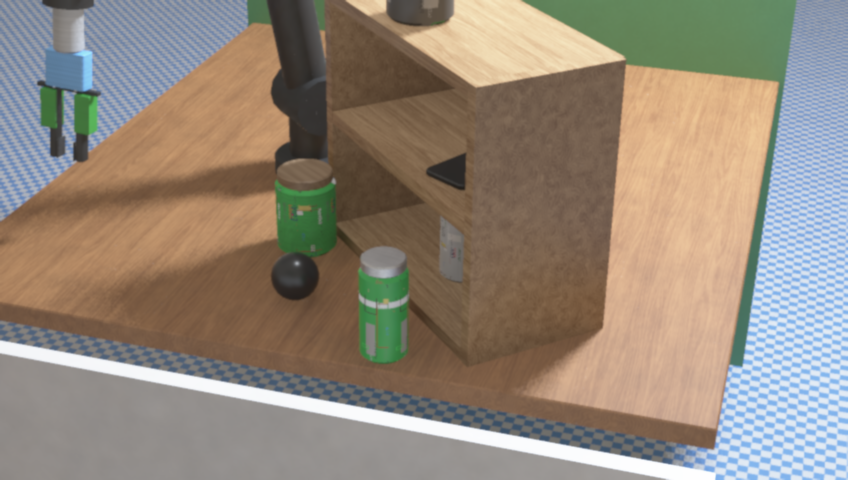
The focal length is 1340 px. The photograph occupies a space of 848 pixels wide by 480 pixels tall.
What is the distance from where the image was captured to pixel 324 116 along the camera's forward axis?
204.1 centimetres

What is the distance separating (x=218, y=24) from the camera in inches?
184.00

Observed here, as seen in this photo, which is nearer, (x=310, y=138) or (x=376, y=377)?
(x=376, y=377)

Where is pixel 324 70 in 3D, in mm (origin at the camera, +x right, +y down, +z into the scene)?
(-151, -258, 2033)

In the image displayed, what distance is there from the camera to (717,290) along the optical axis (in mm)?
1811

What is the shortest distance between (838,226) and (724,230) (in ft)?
5.000

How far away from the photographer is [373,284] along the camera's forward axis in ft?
5.201

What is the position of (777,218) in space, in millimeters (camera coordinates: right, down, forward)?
(899, -55, 3402)

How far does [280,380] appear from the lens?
8.965ft

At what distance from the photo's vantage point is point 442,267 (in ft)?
5.861

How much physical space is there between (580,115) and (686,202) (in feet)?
1.798

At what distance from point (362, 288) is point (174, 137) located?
2.506 feet

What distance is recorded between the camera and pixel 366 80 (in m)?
1.858

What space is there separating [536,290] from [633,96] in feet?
2.909

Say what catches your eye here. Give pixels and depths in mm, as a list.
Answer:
- ball [295, 276]: 1736 mm

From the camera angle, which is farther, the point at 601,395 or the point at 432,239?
the point at 432,239

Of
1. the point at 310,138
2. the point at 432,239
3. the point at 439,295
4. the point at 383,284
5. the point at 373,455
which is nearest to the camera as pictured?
the point at 373,455

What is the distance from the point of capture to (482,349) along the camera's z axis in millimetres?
1638
